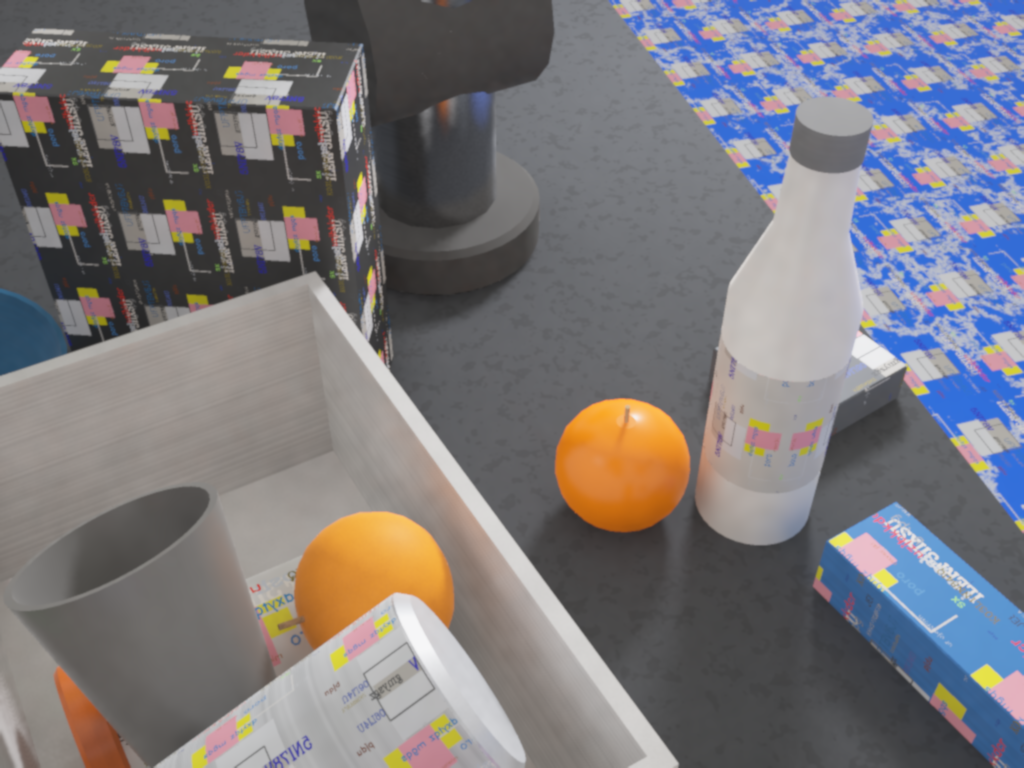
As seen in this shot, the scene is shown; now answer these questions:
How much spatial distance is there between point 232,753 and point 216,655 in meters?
0.05

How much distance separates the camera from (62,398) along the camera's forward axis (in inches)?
20.70

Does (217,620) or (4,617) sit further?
(4,617)

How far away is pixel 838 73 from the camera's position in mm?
2766

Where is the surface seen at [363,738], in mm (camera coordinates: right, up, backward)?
(-45, -107, -350)

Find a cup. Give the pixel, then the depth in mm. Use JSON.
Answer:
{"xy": [150, 619], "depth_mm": 383}

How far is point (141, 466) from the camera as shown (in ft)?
1.88

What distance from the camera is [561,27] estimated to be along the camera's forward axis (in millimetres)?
1011

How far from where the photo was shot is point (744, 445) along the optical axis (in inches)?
21.67

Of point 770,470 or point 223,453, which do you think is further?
point 223,453

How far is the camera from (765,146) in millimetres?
2531

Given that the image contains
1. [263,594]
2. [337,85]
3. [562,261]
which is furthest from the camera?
[562,261]

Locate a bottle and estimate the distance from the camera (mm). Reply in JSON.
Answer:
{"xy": [787, 338], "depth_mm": 500}

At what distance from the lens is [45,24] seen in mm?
1016

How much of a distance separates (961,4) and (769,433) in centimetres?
289.3

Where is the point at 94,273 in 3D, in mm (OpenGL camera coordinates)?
(-213, 56, -592)

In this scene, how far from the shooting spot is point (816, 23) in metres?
2.96

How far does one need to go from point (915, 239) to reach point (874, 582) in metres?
1.90

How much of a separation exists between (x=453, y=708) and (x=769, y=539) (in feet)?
0.93
